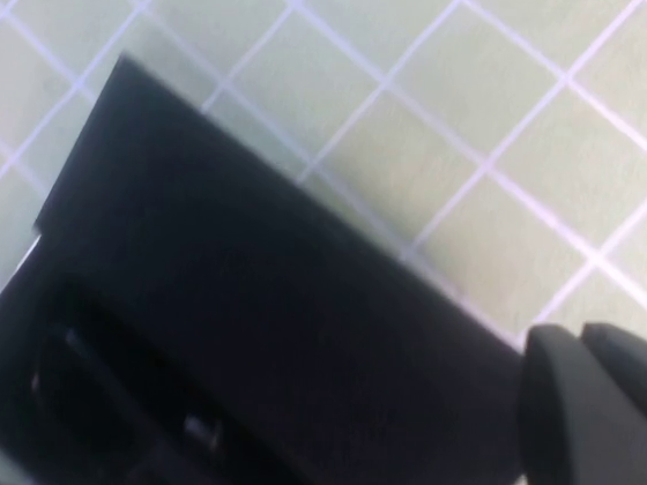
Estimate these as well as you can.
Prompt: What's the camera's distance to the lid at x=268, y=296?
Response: 0.207m

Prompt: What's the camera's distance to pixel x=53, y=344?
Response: 0.237m

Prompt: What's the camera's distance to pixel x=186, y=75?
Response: 0.267m

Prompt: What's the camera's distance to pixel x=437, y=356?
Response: 0.194m

